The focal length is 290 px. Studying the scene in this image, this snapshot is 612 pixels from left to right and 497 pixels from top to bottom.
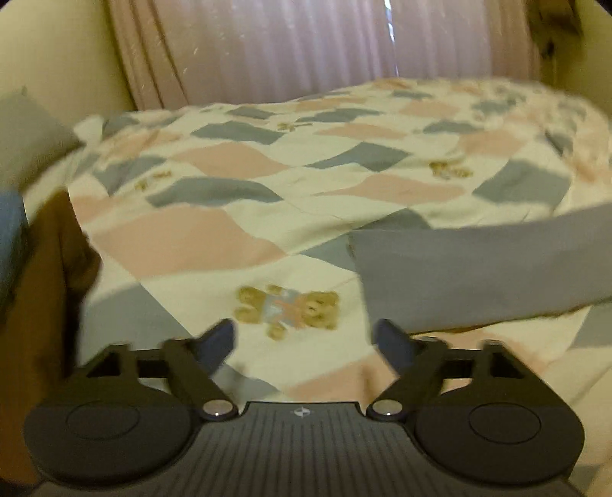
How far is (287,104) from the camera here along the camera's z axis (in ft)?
2.587

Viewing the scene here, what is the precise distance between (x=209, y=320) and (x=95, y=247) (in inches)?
6.07

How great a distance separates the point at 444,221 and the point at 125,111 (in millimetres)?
1708

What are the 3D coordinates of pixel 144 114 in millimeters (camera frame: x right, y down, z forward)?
(-541, -482, 756)

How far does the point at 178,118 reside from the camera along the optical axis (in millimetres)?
660

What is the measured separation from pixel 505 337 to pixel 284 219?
24.3cm

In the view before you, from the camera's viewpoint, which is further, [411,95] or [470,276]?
[411,95]

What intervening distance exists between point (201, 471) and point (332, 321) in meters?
0.179

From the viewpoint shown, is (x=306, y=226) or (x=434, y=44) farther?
(x=434, y=44)

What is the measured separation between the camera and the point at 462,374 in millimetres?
81

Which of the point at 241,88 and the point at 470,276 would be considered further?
the point at 241,88

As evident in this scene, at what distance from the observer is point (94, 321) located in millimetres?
175

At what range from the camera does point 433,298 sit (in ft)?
0.729

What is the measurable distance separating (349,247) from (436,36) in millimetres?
1665

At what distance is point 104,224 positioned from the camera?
27.7 cm

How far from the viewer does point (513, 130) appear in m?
0.447

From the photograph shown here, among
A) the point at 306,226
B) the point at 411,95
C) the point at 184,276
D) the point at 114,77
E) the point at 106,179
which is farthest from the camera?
the point at 114,77

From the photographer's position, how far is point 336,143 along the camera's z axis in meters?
0.501

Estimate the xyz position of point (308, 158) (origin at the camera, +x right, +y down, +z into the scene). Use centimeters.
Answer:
(0.3, -17.1, 46.8)

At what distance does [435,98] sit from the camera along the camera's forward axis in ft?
2.220

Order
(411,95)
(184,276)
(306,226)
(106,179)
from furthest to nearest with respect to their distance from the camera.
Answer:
(411,95), (106,179), (306,226), (184,276)

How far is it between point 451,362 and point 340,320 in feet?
0.445

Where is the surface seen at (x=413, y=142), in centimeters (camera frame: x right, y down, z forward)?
(20.1, -21.9, 47.9)
